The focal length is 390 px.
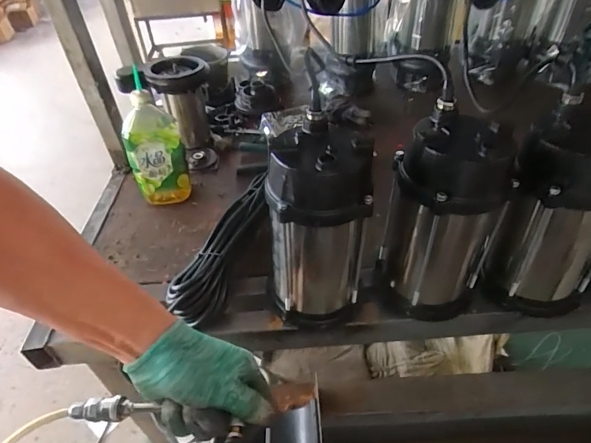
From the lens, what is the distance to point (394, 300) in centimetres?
55.7

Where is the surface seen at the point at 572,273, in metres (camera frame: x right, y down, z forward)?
(0.364, 0.068, 0.517)

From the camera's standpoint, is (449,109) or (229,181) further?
(229,181)

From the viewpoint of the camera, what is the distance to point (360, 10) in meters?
0.994

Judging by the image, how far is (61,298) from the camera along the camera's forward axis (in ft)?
1.087

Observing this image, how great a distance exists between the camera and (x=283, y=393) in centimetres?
48.0

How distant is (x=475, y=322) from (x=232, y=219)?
1.341 feet

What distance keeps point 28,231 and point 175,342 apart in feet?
0.497

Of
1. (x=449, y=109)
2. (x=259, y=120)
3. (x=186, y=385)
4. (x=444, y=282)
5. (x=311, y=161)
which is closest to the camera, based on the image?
(x=186, y=385)

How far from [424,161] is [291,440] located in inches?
13.38

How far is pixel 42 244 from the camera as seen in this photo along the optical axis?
326 millimetres

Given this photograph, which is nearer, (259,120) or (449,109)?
(449,109)

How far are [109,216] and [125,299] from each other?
0.484 meters

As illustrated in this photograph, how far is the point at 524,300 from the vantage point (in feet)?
1.798

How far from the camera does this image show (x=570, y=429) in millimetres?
519

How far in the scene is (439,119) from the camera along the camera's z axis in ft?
1.507

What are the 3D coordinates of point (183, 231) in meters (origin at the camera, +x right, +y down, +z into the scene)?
(-0.208, 0.019, 0.728)

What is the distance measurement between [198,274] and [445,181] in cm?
35.5

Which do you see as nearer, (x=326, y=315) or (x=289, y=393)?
(x=289, y=393)

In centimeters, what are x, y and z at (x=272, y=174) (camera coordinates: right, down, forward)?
(-2.6, -5.2, 43.7)

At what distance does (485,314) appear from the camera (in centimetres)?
56.7

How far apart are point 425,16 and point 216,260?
2.907 ft

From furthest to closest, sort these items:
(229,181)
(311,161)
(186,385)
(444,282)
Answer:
1. (229,181)
2. (444,282)
3. (311,161)
4. (186,385)
